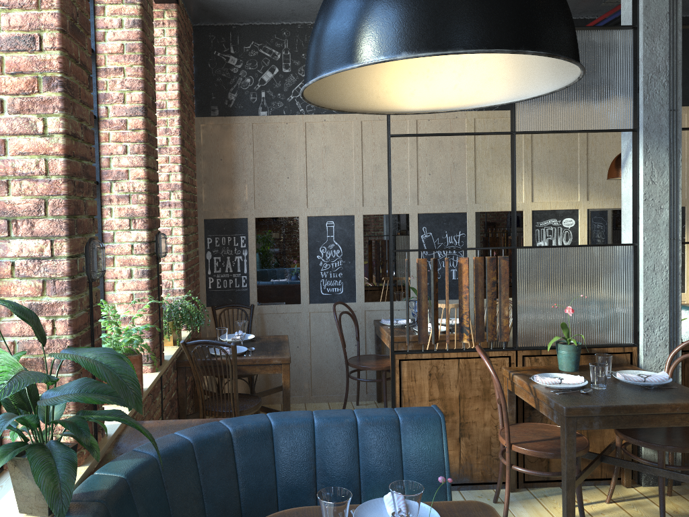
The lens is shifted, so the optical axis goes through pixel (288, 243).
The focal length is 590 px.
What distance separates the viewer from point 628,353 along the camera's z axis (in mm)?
3485

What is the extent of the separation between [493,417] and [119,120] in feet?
8.86

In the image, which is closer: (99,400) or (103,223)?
(99,400)

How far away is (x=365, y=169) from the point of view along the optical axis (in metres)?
5.17

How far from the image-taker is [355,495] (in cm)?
230

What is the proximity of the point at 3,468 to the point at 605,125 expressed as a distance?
3473mm

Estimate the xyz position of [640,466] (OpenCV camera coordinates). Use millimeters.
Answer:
(1776, 1124, 2982)

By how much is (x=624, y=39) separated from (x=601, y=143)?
1.97 m

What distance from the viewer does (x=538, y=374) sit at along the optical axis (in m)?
3.20

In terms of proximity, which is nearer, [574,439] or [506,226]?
[574,439]

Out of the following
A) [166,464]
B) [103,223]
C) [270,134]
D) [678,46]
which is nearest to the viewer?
[166,464]

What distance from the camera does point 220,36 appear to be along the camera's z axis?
5.11 m

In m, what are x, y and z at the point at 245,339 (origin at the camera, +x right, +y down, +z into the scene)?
(-0.32, 0.72, 4.46)

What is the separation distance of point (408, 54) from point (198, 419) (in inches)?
77.3

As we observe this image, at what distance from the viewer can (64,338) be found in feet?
6.37

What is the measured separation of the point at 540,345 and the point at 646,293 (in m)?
0.66

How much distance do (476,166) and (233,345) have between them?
2912mm

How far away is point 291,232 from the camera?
17.0 feet

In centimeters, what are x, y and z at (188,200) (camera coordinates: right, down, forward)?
(-78, -33, 462)

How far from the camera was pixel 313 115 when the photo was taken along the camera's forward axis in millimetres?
5132

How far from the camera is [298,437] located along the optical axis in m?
2.34

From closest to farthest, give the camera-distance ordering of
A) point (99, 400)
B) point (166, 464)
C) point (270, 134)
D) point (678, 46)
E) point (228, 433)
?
point (99, 400) < point (166, 464) < point (228, 433) < point (678, 46) < point (270, 134)

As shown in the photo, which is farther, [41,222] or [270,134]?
[270,134]
